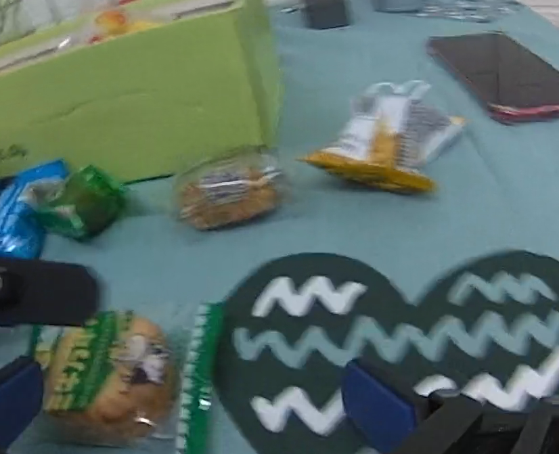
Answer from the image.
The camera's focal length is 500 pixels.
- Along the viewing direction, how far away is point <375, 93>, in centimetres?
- roughly 35.2 cm
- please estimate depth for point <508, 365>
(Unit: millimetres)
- roughly 157 mm
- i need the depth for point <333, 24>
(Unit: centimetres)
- roughly 51.9 cm
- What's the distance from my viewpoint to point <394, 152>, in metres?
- roughly 0.238 m
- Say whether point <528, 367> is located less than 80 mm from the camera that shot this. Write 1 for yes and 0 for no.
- 0
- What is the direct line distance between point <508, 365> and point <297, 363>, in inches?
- roughly 3.0 in
